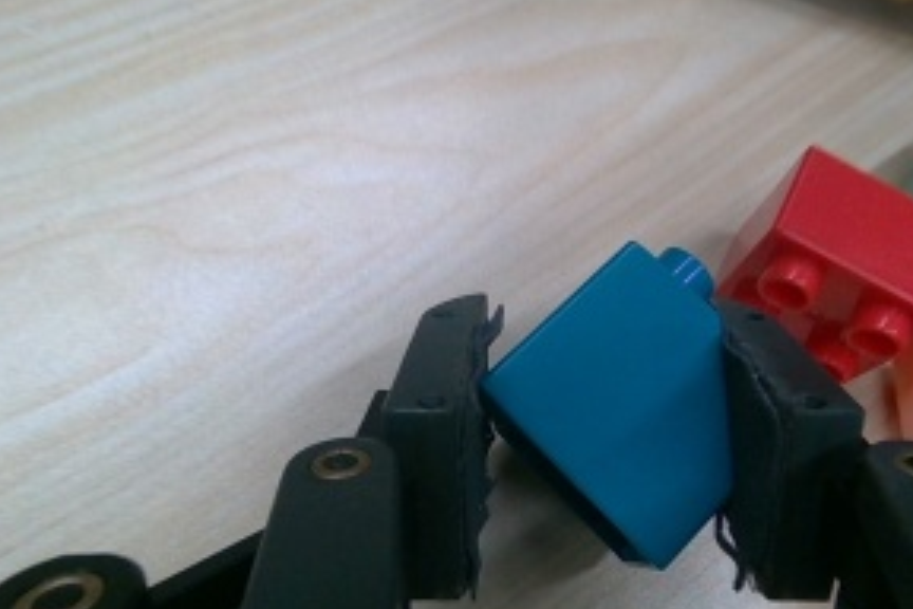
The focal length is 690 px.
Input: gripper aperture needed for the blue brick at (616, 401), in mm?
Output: 31
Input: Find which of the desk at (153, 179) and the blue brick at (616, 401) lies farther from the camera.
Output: desk
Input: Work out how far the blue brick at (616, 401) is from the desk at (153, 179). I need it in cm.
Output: 10.2
